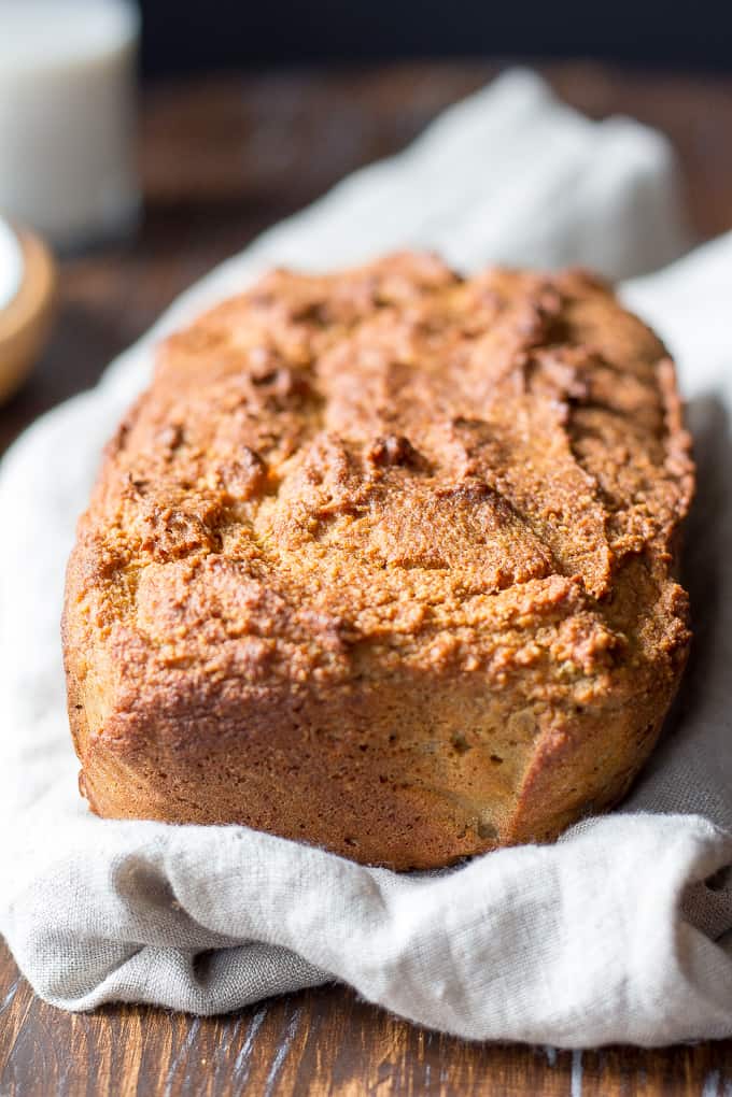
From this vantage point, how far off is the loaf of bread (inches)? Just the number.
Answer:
16.6
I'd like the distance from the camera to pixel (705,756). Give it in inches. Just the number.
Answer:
16.9
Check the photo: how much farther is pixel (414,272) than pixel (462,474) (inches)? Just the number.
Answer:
4.1
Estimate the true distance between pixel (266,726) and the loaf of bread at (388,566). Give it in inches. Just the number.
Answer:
1.7
